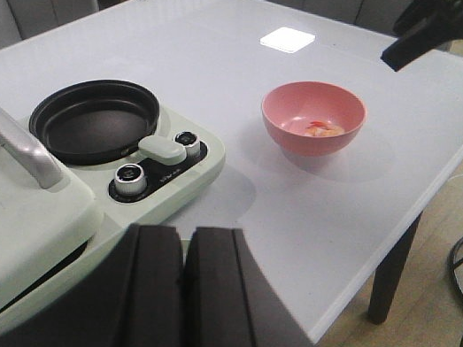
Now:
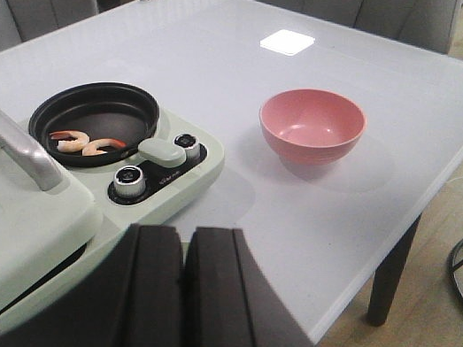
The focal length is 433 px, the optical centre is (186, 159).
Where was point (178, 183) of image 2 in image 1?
[179, 181]
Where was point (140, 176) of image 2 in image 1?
[140, 174]
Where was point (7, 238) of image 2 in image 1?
[8, 236]
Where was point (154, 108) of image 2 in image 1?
[154, 105]
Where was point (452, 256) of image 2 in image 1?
[453, 254]
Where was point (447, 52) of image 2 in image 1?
[448, 50]
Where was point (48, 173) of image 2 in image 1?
[48, 171]
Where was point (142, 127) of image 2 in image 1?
[142, 124]
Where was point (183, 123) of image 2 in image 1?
[184, 121]
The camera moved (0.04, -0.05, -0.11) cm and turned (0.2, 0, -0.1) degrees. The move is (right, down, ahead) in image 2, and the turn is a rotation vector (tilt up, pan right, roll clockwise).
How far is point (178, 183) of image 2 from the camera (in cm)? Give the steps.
In image 1: (179, 181)
Lens distortion: small
Without the rotation = (179, 181) rotated by (-0.2, 0, 0.1) degrees = (179, 183)
Disparity in x = 179 − 178 = 1 px, too small to triangulate
Estimated depth ≈ 48.5 cm
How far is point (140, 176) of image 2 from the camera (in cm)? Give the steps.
In image 1: (140, 174)
Lens distortion: small
Without the rotation = (140, 174) rotated by (-0.2, 0, 0.1) degrees = (140, 175)
Disparity in y = 175 − 176 = -1 px, too small to triangulate
Estimated depth ≈ 46.7 cm
